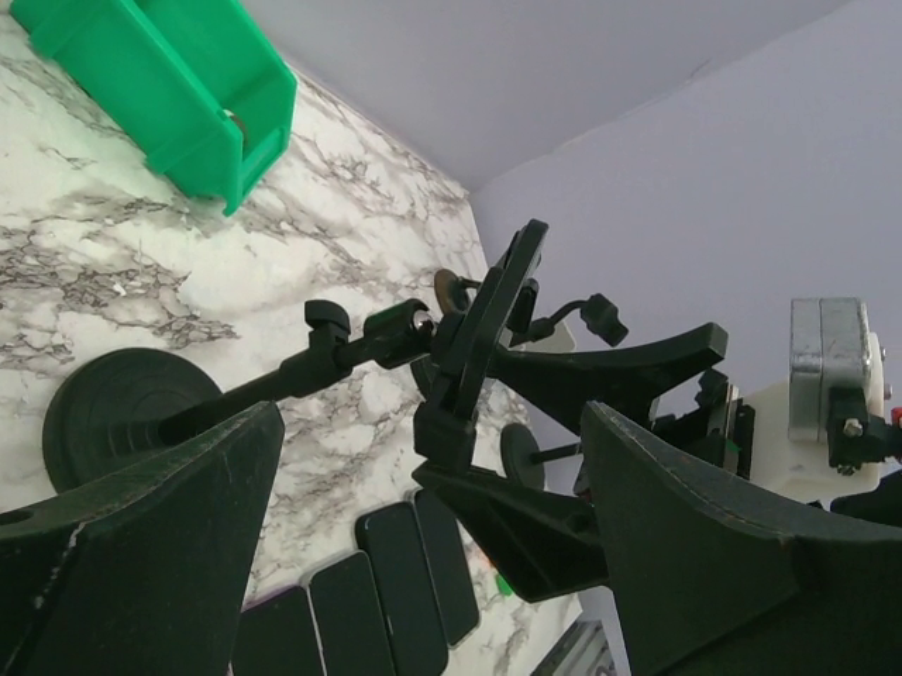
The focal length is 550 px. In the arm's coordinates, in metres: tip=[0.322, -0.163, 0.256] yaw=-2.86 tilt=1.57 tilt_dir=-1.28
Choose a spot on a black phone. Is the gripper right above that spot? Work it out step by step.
Black phone: at (343, 587)
Going straight down, the gripper lands: left of the image
Gap right in the image ~ 0.215 m
Gap up in the image ~ 0.045 m
Image right, in the arm's axes = (cos(yaw), sin(yaw)) = (cos(-2.86), sin(-2.86)) = (-0.961, -0.278)
Image up, in the arm's axes = (-sin(yaw), cos(yaw)) = (0.278, -0.961)
Move = gap right * image right + gap up * image up = 0.215 * (-0.961, -0.278) + 0.045 * (0.278, -0.961) = (-0.194, -0.103) m
New position = tip + move = (0.322, -0.163) + (-0.194, -0.103) = (0.128, -0.266) m
Distance to move = sqrt((-0.194)**2 + (-0.103)**2) = 0.220 m
Lined up (within 0.02 m)? 0.220 >= 0.02, so no
